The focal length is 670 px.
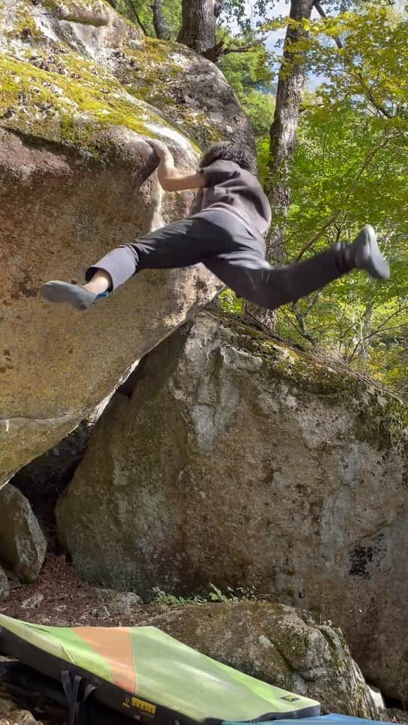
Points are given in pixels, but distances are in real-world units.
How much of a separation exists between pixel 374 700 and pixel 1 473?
4381 mm

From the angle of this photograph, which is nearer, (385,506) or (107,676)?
(107,676)

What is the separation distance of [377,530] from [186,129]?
4.77 metres

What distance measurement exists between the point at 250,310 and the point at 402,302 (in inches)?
258

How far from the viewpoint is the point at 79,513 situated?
7.61m

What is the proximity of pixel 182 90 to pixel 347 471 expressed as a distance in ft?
13.9

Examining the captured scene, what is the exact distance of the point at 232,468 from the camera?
7.07m

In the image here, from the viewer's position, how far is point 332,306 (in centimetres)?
1195

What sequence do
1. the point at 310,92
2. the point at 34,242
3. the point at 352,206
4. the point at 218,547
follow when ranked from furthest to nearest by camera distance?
the point at 310,92 → the point at 352,206 → the point at 218,547 → the point at 34,242

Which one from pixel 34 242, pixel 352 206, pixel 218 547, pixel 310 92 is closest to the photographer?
pixel 34 242

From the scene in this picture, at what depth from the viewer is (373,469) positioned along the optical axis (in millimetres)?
7312

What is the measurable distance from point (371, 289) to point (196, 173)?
7238 millimetres

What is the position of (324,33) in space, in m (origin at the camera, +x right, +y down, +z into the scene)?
(1.43, -3.92, 7.77)

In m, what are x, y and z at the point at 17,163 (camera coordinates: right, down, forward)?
(-1.11, -1.19, 3.91)

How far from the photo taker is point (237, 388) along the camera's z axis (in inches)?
279

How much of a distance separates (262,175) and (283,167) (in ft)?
1.15

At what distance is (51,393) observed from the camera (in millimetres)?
4820

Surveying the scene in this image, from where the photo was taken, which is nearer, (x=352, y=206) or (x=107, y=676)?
(x=107, y=676)

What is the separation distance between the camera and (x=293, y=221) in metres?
9.29

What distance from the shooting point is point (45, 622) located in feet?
21.2

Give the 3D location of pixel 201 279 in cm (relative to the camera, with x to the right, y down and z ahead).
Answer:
(-2, -63, 507)

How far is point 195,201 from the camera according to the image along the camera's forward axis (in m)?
4.61

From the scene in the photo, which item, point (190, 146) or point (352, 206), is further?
point (352, 206)
